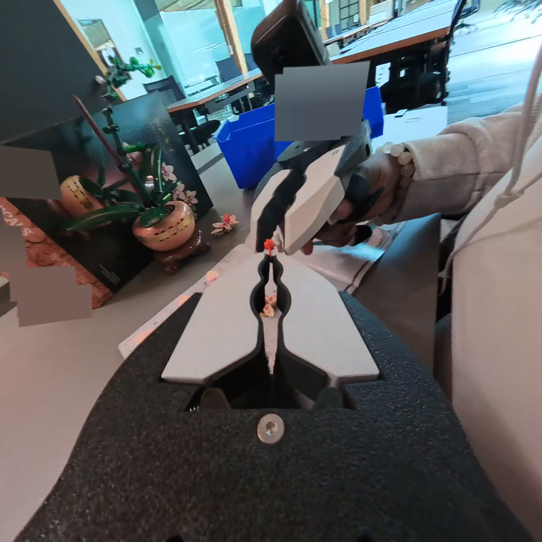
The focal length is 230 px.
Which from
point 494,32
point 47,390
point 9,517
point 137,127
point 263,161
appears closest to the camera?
point 9,517

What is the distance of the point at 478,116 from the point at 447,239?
283.6 cm

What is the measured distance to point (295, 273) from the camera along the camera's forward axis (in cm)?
10.7

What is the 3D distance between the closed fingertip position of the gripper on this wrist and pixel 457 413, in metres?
0.145

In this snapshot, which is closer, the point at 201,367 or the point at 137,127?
the point at 201,367

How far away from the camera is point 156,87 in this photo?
2617mm

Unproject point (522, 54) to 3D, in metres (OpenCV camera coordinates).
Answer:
(3.191, -2.750, 2.890)

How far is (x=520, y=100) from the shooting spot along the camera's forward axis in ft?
6.737

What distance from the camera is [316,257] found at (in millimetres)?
273

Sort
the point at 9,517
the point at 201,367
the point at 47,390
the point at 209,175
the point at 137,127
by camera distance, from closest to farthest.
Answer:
the point at 201,367, the point at 9,517, the point at 47,390, the point at 137,127, the point at 209,175

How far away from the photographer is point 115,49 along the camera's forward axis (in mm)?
3688

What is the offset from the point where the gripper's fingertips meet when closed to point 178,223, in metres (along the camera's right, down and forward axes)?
(-0.118, -0.051, 0.146)

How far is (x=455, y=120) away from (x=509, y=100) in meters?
0.469

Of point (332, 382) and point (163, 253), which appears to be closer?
point (332, 382)

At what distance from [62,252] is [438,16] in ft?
8.088

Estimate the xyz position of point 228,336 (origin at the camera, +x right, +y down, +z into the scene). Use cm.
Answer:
(-1.4, 2.2, 7.6)

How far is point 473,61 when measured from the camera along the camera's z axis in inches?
128.06

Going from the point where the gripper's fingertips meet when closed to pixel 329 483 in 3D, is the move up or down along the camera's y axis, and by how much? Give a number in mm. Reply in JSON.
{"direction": "down", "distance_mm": 48}

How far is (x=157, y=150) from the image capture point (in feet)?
1.030

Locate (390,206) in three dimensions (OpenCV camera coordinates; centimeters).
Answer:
(12.4, -6.7, 23.6)

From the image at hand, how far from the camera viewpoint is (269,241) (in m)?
0.141

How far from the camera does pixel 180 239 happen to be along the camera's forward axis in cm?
30.1

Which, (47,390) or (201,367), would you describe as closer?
(201,367)

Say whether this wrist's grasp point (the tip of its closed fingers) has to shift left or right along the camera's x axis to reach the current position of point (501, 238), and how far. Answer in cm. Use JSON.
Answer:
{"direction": "right", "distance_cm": 13.7}

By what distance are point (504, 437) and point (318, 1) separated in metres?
7.081

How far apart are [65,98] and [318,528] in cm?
52.5

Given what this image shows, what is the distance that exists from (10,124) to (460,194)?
0.543 metres
